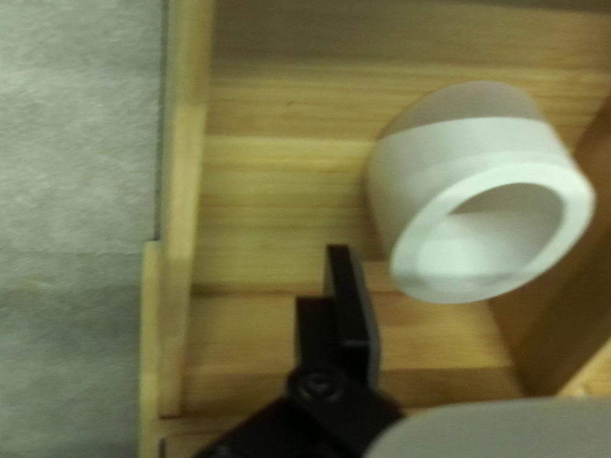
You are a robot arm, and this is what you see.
What is the Euclidean distance between the point at x=204, y=265 and the point at x=23, y=369? Measure in cm.
14.1 centimeters.

What is the Euclidean distance between the point at x=103, y=23 and the point at x=57, y=132? Measure in cm.
4.6 centimeters.

What is the Euclidean distance between the point at x=164, y=50 and the point at x=255, y=369? Measure in cm.
12.1 centimeters.

Of the point at x=255, y=369 and the point at x=164, y=50, which lies nearer to the camera?
The point at x=164, y=50.

